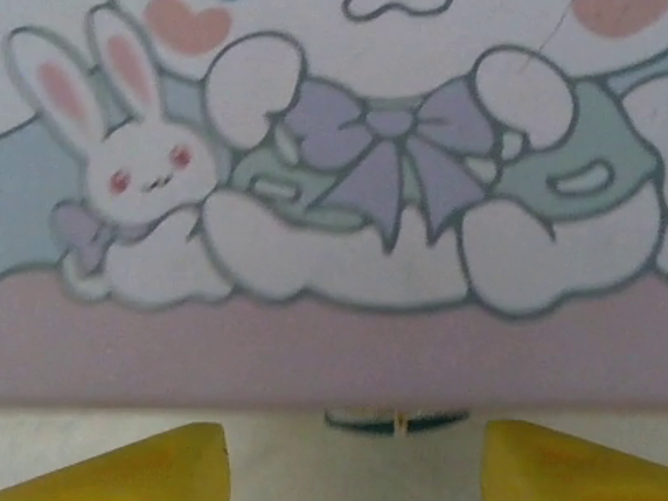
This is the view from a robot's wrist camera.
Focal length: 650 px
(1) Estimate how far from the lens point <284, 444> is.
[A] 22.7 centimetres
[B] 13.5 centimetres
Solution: B
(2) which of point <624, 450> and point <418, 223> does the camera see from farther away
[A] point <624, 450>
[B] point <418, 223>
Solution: A
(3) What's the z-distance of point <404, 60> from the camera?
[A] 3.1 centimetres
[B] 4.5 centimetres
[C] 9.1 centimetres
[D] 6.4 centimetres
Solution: D
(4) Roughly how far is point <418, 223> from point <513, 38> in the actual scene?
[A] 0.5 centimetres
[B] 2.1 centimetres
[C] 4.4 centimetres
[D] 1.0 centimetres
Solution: B
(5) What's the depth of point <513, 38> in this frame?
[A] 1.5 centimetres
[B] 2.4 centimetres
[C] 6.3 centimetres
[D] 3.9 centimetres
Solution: C
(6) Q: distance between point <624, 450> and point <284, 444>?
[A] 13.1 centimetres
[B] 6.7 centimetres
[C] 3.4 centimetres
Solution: B
